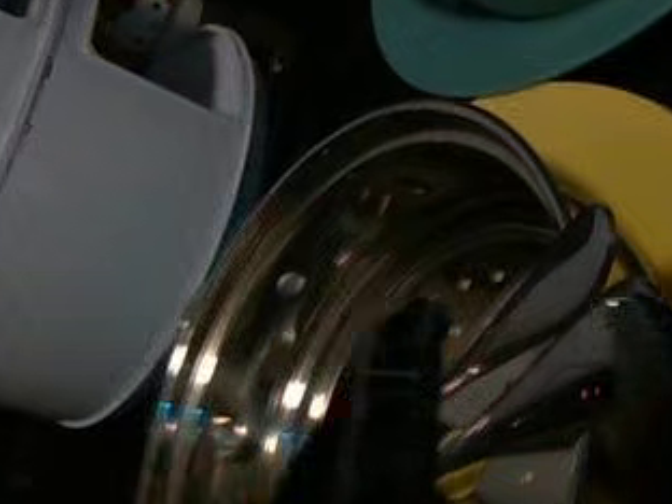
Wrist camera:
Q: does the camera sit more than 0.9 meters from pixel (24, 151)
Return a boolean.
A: False
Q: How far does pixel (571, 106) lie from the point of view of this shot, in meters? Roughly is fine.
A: Around 0.24 meters.
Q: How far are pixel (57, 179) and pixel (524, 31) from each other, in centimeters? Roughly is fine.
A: Around 20 centimeters.
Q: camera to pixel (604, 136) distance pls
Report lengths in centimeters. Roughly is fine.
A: Around 22 centimeters.
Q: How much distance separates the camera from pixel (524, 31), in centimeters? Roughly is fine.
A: Around 28 centimeters.
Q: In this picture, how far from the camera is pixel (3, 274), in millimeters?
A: Around 376 millimeters.
